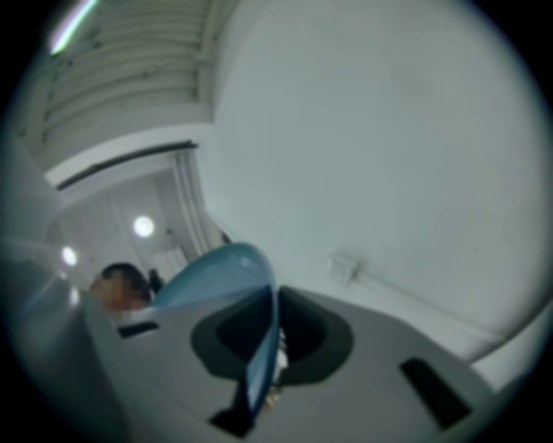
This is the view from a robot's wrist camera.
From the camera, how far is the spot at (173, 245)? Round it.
304 centimeters.

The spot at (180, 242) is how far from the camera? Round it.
315 centimeters.

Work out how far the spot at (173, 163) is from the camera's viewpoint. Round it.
238 centimeters.

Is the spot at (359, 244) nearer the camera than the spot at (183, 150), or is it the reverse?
The spot at (359, 244).

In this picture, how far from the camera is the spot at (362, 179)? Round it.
26 centimeters.

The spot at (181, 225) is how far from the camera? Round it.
306 centimeters.

